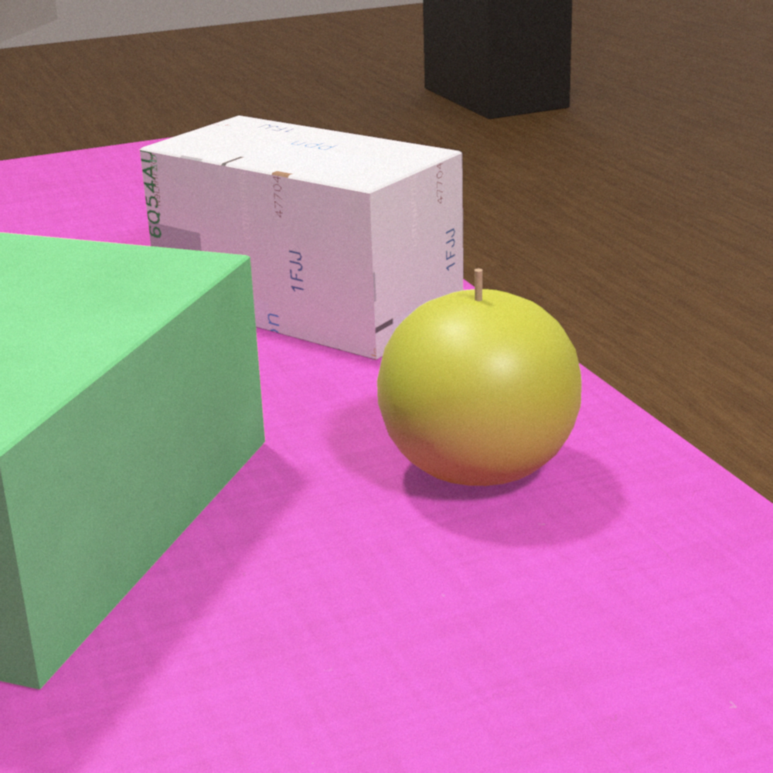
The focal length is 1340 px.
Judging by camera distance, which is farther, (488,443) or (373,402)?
(373,402)

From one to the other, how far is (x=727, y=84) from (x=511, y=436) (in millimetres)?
3691

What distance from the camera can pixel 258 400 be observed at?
0.471m

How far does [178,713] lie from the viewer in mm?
348

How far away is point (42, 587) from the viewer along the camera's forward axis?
13.89 inches

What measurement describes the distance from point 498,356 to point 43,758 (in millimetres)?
176

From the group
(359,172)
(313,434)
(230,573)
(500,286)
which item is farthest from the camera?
(500,286)

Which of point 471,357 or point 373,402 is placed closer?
point 471,357

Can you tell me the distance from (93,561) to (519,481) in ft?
0.485

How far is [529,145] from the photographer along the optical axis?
11.028 feet

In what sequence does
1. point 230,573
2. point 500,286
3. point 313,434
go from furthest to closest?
point 500,286 → point 313,434 → point 230,573

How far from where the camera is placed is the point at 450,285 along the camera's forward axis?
575 millimetres

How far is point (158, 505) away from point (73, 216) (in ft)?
1.171

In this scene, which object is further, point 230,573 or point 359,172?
point 359,172

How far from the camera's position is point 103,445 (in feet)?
1.227

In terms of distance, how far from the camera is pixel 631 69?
408.5cm

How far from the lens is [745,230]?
107.68 inches

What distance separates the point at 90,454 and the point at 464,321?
12.5 centimetres

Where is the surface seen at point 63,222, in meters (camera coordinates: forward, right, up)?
(0.718, -0.172, 0.088)

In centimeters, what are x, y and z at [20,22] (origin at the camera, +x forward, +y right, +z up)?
(494.0, -134.5, 133.9)

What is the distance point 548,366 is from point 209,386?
0.356ft

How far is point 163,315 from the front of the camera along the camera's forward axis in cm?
40.4

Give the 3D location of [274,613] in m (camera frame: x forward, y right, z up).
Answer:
(0.386, -0.032, -0.065)
